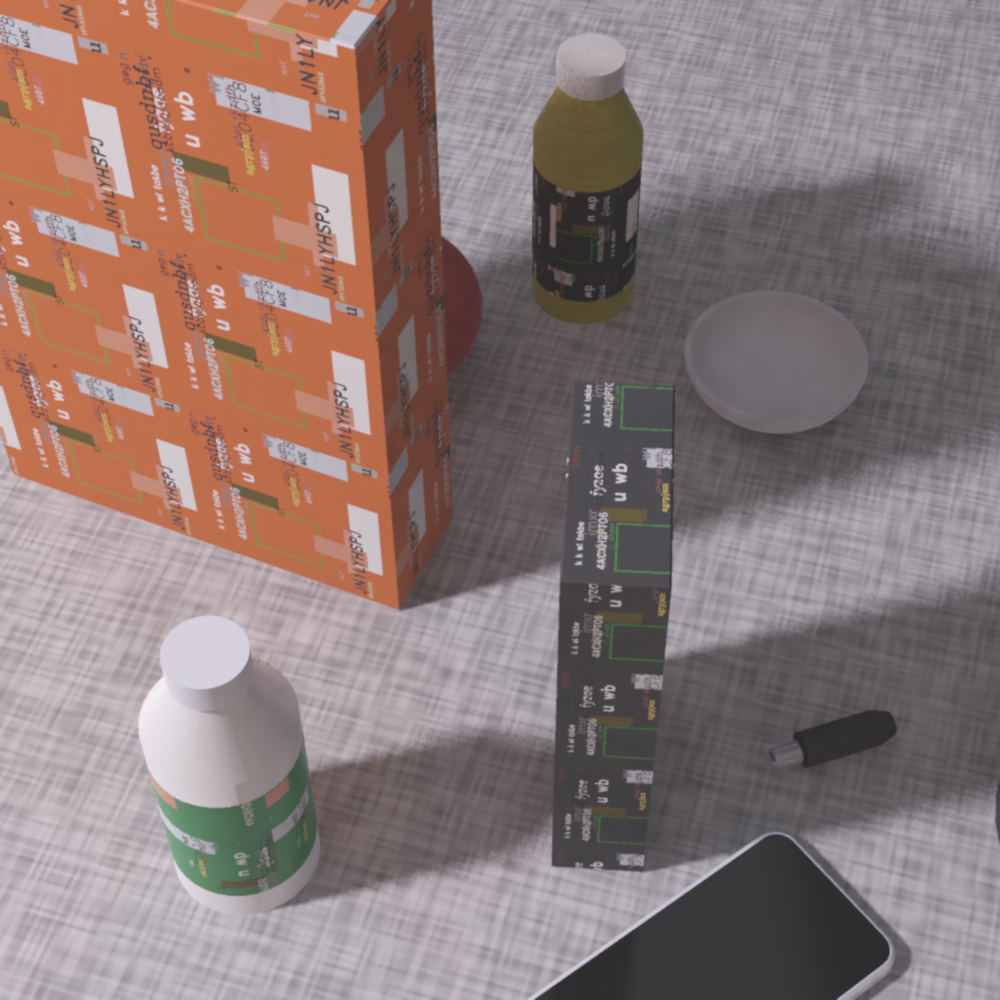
From the lens, the box at (x=612, y=621) is about 0.61 metres away.
Along the camera's viewing axis, the bottle at (x=586, y=186) is 0.86 metres out.
The bowl at (x=775, y=361) has a depth from the camera of 0.90 metres.
In camera coordinates, the point at (x=404, y=153) has a depth of 0.66 metres.
The point at (x=726, y=68) is at a depth of 1.05 metres.
